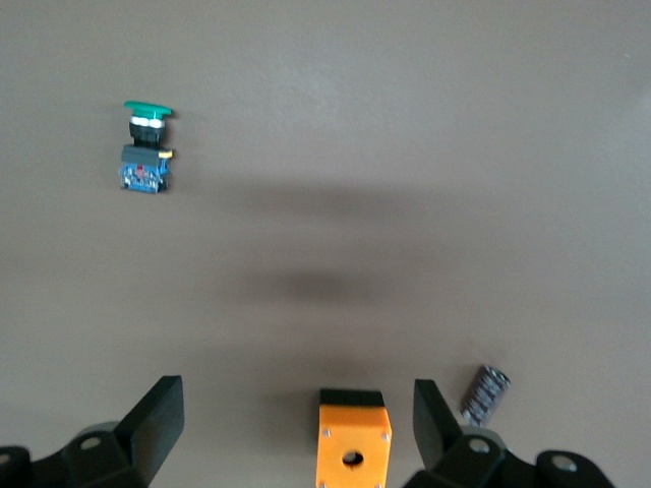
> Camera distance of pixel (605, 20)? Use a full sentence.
The distance between the camera and pixel (605, 20) comes out to 354 mm.
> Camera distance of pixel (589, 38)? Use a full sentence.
The distance between the camera and pixel (589, 38) comes out to 357 mm.
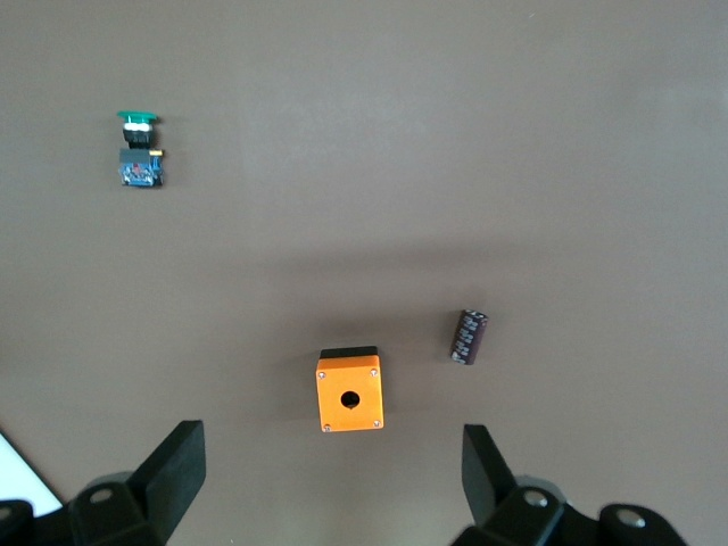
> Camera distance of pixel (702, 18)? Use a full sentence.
The distance between the camera and pixel (702, 18) comes out to 475 mm.
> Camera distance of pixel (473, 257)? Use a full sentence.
The distance between the camera and pixel (473, 257) comes out to 529 mm.
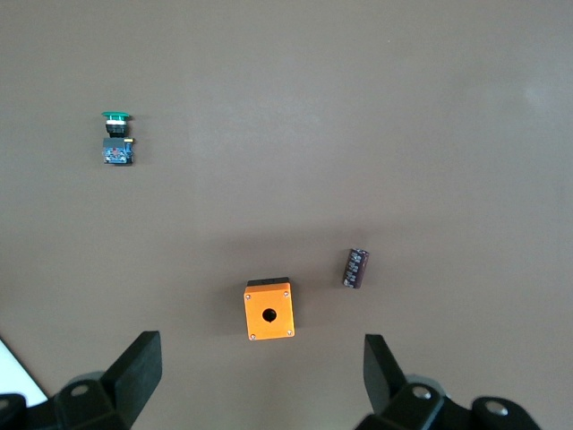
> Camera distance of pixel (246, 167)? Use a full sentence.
The distance between the camera and pixel (246, 167) comes out to 563 mm.
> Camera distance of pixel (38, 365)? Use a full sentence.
The distance between the camera and pixel (38, 365) comes out to 605 mm.
